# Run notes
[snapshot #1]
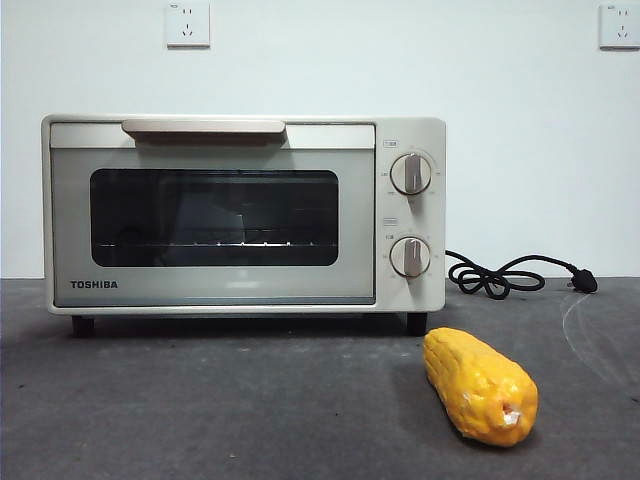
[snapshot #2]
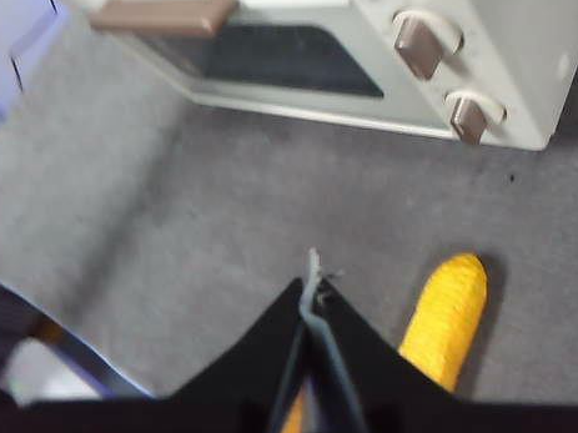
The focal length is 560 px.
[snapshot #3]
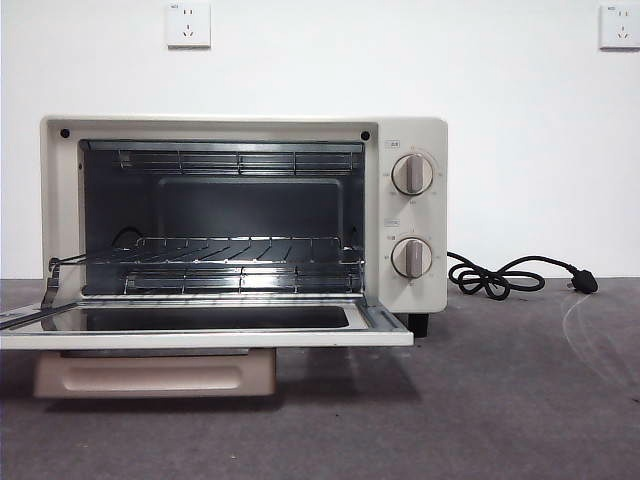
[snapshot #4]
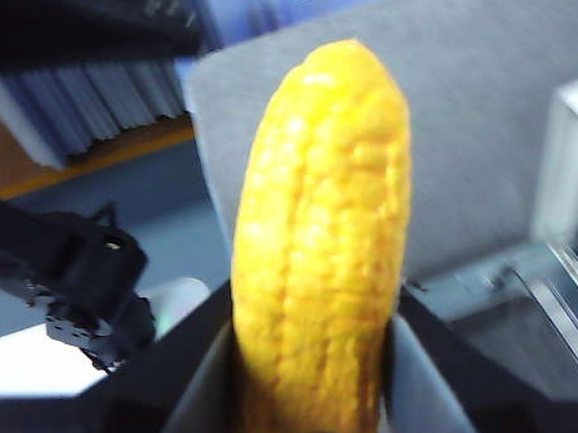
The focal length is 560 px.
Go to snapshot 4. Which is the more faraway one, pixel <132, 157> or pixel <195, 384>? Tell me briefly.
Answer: pixel <132, 157>
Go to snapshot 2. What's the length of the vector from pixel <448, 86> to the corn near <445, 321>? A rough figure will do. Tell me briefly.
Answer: Looks like 139 millimeters.
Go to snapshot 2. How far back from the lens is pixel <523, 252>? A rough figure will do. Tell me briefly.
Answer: Somewhere near 361 millimeters.
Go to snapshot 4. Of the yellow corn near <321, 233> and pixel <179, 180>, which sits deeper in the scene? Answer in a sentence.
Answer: Pixel <179, 180> sits farther back.
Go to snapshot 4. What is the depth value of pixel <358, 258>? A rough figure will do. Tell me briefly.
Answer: Maybe 98 millimeters.
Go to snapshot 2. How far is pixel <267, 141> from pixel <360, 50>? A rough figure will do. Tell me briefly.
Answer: Estimated: 216 millimeters.
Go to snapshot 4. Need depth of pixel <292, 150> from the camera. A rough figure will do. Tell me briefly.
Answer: Estimated at 97 millimeters.
